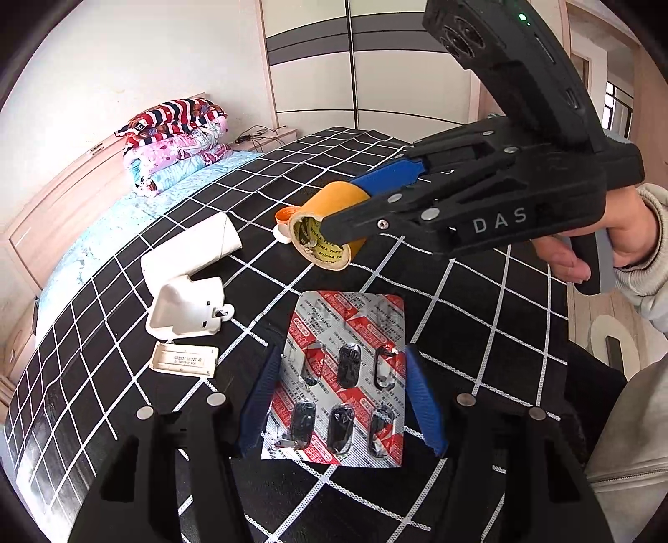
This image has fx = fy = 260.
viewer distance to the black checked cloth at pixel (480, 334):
14.5cm
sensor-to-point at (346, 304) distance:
12.3cm
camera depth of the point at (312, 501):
8.9cm
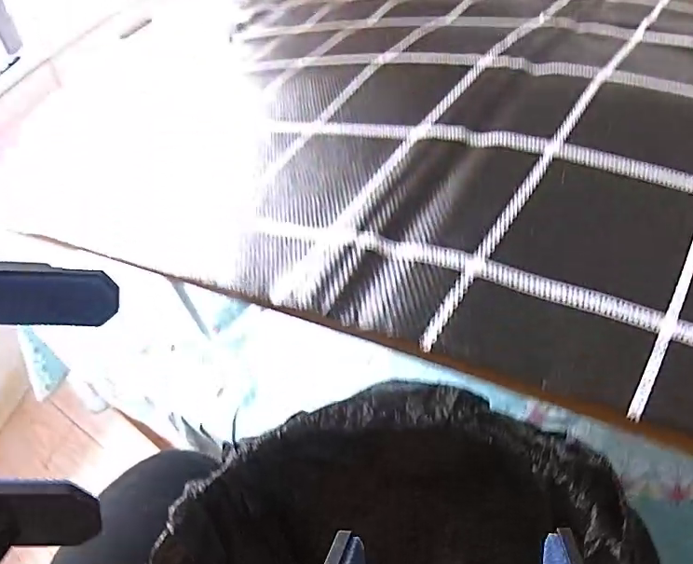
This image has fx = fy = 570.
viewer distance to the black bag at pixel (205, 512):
22.2cm
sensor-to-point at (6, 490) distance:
10.9cm
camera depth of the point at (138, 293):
61.4cm
